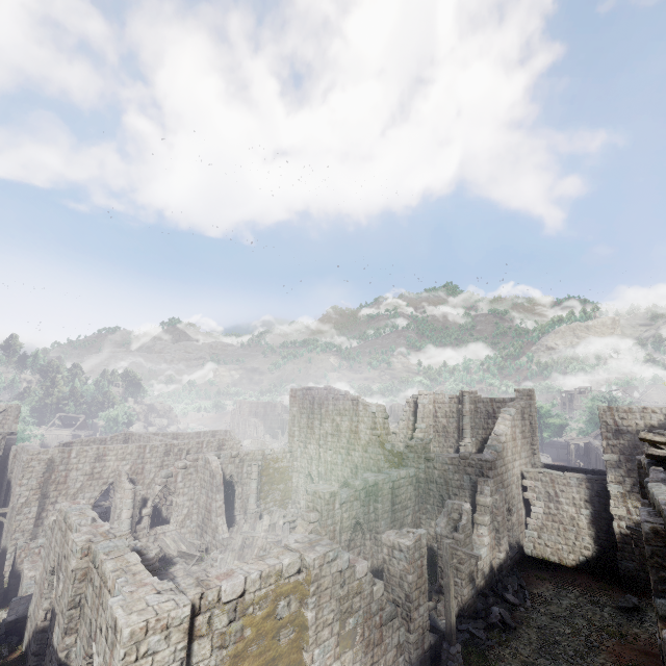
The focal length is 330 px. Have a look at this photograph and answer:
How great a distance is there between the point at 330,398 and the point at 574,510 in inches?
769

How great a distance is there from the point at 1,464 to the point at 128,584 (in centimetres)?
3080

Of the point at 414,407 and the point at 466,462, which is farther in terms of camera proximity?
the point at 414,407

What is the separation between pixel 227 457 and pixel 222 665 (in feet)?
72.1

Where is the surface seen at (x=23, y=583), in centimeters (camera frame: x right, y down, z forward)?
(-1624, 1313, 1747)

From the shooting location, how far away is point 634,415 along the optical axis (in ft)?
65.7

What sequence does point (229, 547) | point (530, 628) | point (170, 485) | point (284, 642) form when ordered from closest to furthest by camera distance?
point (284, 642)
point (530, 628)
point (229, 547)
point (170, 485)

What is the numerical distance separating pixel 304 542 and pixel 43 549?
43.9ft

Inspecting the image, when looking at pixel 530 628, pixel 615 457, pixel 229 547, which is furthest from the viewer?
pixel 229 547

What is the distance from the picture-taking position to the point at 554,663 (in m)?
13.4

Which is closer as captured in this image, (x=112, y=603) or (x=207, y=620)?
(x=112, y=603)

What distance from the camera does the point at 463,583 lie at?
624 inches

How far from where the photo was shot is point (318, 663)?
9.33 metres

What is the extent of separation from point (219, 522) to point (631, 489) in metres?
26.4

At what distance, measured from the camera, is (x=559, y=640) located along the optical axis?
14.8 meters

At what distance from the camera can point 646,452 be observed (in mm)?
9062

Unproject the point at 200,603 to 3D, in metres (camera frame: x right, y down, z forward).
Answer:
(-3.05, 6.21, 7.65)

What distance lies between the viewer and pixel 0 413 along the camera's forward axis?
35.2 meters

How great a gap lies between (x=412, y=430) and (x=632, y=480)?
60.4 ft

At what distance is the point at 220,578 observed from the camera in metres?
8.34

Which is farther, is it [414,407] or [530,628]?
[414,407]

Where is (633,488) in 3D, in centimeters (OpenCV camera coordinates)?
(1761, 912, 1953)

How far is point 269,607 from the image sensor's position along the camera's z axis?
8.79 m
